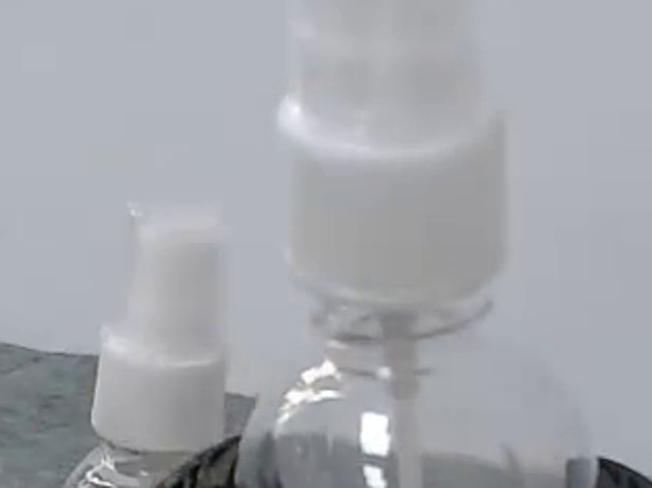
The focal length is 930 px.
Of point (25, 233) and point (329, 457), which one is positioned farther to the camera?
point (25, 233)

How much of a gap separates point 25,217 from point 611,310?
10.79 inches

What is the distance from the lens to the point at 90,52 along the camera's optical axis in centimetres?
42.2

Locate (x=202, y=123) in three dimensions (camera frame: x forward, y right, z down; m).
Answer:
(0.410, -0.052, -0.051)

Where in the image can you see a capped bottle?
[391, 194]

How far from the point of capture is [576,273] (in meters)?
0.361

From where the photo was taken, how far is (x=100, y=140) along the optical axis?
43.2 centimetres

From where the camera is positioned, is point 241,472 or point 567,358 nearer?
point 241,472

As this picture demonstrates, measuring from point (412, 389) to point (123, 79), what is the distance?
1.108 ft

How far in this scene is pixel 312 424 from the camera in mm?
112

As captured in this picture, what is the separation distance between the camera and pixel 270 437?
11.6cm

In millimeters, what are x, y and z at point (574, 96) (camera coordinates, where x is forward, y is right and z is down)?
(345, 93, -55)

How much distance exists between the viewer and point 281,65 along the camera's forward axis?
38.9 centimetres

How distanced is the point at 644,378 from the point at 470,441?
27.9 cm

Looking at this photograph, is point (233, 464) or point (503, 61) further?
point (503, 61)

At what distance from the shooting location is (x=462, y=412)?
4.20 inches

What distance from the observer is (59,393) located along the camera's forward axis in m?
0.445

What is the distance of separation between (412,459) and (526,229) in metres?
0.270
